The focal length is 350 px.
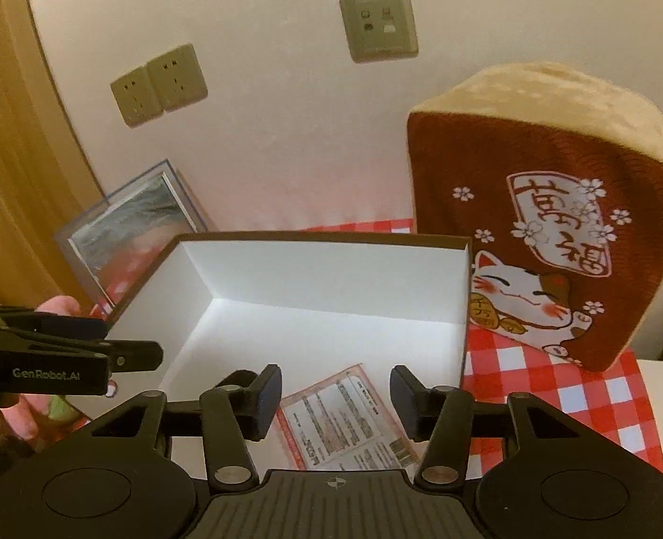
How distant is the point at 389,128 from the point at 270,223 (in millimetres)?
254

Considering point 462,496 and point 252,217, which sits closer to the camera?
point 462,496

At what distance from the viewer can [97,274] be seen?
45.8 cm

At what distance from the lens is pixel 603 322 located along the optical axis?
0.233 meters

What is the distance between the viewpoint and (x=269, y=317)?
43.3 cm

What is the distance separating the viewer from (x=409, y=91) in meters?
0.412

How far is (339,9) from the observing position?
0.354 meters

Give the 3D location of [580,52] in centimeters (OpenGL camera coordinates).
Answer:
(32.4, 29.2, -31.1)

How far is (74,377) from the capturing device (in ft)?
0.417

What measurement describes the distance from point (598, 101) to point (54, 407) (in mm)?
654

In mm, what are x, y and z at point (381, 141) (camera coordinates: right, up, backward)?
(68, 178, -466)

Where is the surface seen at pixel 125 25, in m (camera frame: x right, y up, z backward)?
(-0.314, 0.379, -0.376)

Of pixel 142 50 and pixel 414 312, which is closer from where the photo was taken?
pixel 414 312

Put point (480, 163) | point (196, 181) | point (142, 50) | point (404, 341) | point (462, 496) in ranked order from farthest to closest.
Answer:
point (196, 181) → point (142, 50) → point (404, 341) → point (480, 163) → point (462, 496)

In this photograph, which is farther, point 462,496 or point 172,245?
point 172,245

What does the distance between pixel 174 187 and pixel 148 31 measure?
260 mm

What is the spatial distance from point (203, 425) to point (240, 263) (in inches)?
13.69

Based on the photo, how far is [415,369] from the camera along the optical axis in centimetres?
33.3

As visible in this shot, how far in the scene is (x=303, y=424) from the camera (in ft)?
1.029

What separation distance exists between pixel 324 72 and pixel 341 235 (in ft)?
0.792

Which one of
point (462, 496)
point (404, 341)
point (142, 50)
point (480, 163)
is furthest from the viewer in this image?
point (142, 50)

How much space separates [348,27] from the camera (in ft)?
1.203

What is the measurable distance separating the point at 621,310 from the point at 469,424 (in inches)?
9.70
